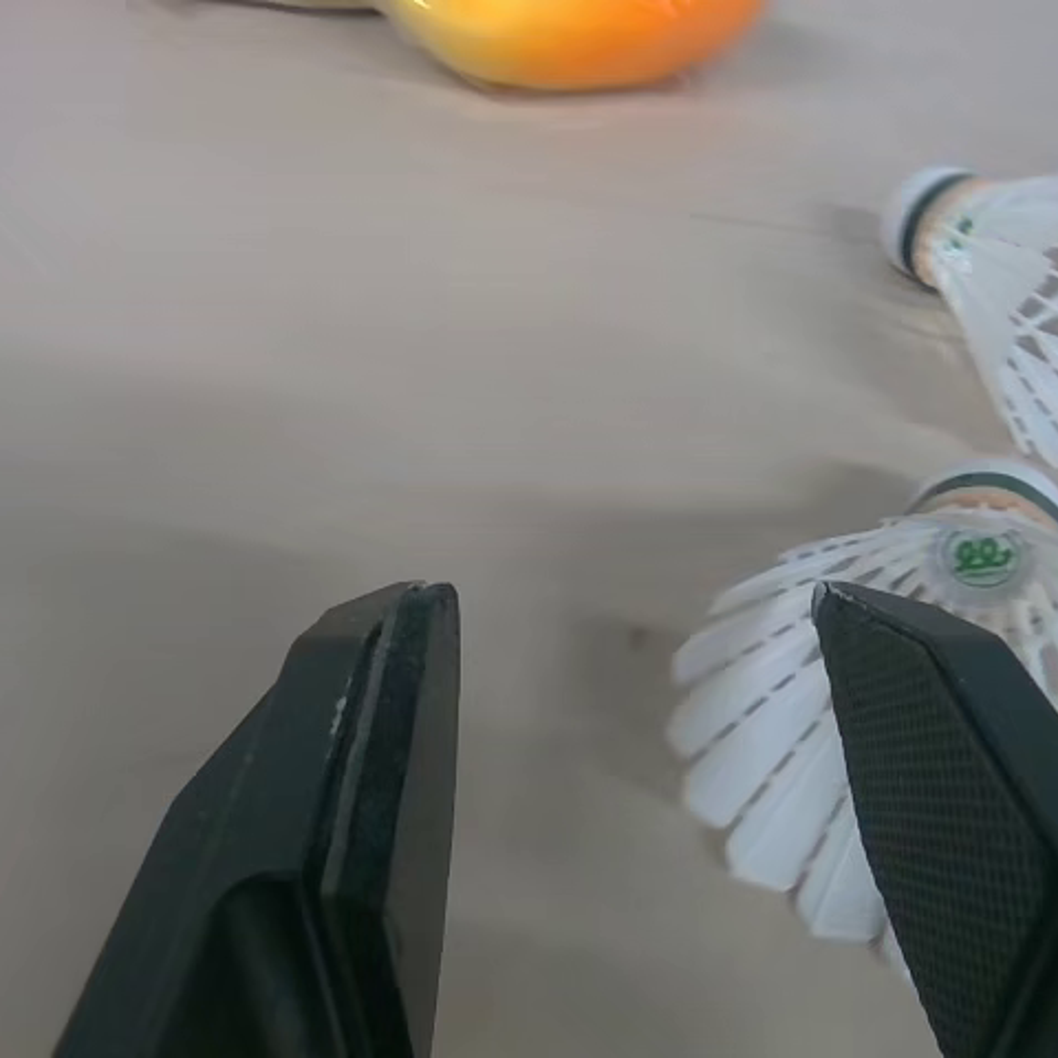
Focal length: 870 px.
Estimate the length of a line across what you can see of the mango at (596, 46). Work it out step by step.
True size ≈ 9.8 cm
Edge pixels: (415, 46), (730, 46)
Apparent size = 730 - 415 = 315 px
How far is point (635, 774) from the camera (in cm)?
11.1
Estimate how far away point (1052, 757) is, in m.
0.065
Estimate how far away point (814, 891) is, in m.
0.103
